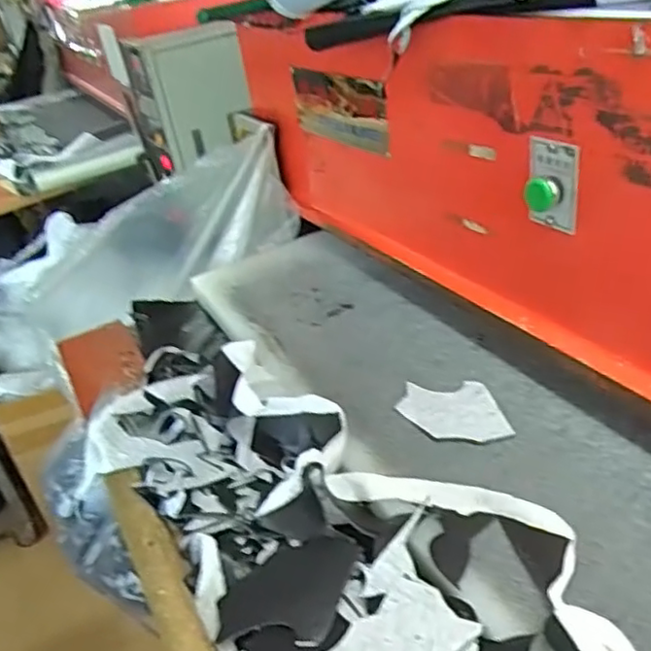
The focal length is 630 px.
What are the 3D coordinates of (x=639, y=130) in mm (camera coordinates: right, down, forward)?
(263, -163, 530)

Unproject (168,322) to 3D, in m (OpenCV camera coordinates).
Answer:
(-0.257, -0.006, 1.038)

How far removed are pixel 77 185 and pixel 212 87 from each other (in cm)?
70.8

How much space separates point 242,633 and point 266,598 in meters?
0.039

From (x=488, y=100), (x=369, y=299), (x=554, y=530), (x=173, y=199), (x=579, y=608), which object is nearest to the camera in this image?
(x=579, y=608)

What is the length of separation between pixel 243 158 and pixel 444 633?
0.872 metres

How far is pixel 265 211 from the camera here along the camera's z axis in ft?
3.878

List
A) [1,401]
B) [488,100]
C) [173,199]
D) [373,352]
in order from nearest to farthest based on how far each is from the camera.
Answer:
[488,100]
[373,352]
[173,199]
[1,401]

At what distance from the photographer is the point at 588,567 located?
537mm

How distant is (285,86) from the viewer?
1096mm

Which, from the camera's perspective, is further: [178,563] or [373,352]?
[373,352]

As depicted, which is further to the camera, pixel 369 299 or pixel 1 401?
pixel 1 401

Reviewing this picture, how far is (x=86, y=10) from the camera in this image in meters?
2.107

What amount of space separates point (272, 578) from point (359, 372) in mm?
304

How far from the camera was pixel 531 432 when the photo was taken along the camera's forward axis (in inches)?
26.85

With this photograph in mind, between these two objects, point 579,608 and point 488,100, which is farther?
point 488,100

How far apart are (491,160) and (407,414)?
0.301m

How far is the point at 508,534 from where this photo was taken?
1.893 feet

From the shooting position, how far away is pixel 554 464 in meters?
0.637

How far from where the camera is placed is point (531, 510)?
58.2cm

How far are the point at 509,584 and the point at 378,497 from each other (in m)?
0.153

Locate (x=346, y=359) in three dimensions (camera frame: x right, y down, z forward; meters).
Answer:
(0.028, 0.045, 0.857)

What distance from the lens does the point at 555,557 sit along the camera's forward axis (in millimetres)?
533
